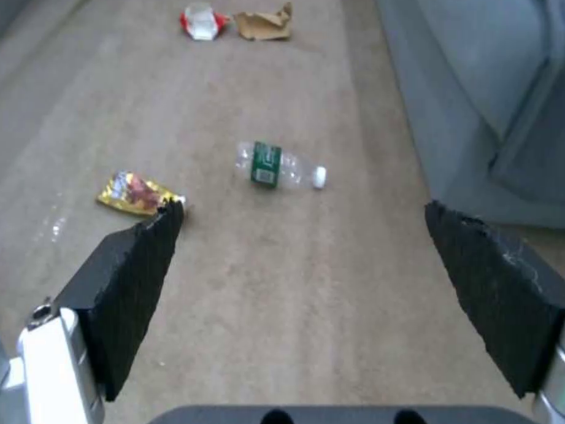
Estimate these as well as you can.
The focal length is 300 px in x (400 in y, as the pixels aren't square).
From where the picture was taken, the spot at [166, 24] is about 100.1 cm away.
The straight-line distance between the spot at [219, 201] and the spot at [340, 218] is 23.5 cm.
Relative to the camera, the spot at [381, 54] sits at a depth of 87.6 cm.
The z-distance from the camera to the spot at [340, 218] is 56.3 cm.
